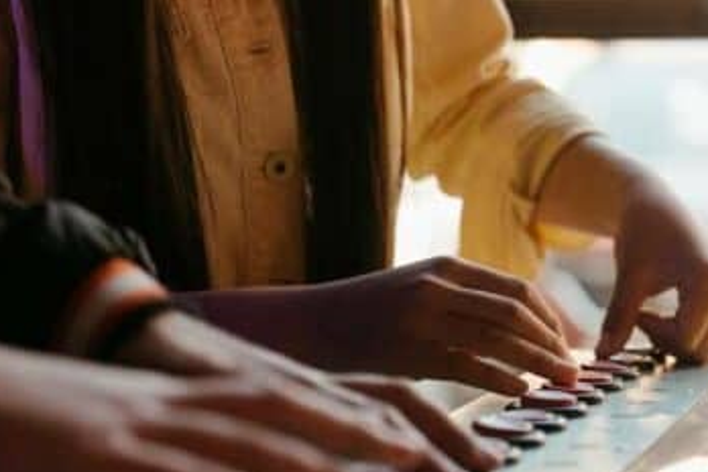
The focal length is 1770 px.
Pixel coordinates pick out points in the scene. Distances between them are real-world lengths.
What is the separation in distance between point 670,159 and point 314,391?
1.87 metres

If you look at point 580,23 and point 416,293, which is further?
point 580,23

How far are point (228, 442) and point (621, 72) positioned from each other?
1.91 metres

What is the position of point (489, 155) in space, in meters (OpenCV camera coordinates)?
(0.10, -0.06, 1.31)

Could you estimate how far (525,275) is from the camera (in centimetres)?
131

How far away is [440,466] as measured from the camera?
1.93 ft

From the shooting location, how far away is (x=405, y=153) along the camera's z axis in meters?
1.27

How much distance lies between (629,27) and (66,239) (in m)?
1.23

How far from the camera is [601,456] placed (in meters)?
0.69

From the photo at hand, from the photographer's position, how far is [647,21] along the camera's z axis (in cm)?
177

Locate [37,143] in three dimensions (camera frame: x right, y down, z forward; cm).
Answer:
(-18, -5, 101)

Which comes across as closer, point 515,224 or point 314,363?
point 314,363

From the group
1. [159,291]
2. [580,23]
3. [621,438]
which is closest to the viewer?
[159,291]

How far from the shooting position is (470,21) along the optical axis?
1.36m

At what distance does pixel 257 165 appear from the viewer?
3.70ft

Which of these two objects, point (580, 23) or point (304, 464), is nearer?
point (304, 464)

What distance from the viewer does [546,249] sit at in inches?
51.7

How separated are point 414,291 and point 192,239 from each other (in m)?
0.17

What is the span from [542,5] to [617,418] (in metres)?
1.07

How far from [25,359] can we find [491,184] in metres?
0.87

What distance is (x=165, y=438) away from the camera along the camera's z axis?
0.47 metres

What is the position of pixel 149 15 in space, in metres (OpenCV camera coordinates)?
(-0.11, -0.12, 1.01)

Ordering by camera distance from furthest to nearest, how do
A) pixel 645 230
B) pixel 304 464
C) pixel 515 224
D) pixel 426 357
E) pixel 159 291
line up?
pixel 515 224 → pixel 645 230 → pixel 426 357 → pixel 159 291 → pixel 304 464
